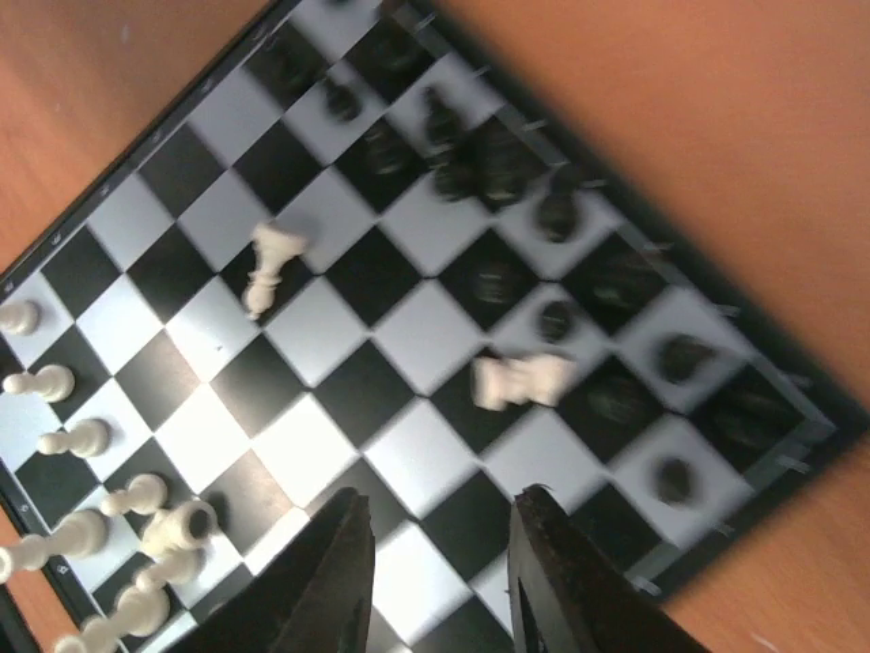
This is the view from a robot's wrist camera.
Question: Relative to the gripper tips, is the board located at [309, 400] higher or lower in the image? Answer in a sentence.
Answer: In the image, the board located at [309, 400] appears higher than the gripper tips.

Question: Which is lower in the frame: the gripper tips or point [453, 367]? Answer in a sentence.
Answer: The gripper tips are lower in the frame.

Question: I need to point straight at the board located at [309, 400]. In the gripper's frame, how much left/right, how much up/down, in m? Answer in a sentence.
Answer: It's 0.052 m to the left and 0.044 m down in the gripper's frame.

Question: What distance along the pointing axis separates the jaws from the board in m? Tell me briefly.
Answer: 0.102 m more.

